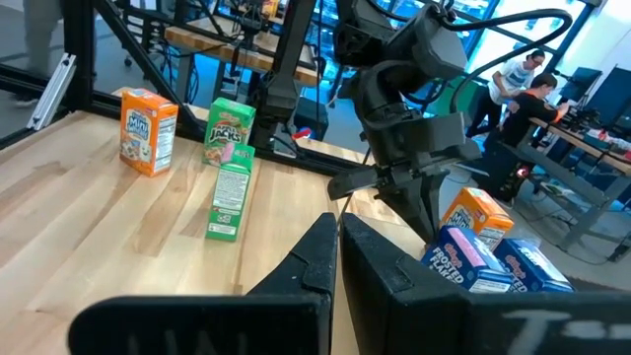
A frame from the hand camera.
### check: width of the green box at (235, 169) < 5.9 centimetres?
Yes

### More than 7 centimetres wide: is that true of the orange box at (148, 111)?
Yes

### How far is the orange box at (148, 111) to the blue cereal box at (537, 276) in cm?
54.0

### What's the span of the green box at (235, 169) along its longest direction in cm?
13.4

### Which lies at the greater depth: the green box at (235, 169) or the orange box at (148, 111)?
orange box

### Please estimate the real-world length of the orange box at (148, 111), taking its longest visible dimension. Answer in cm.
13.0

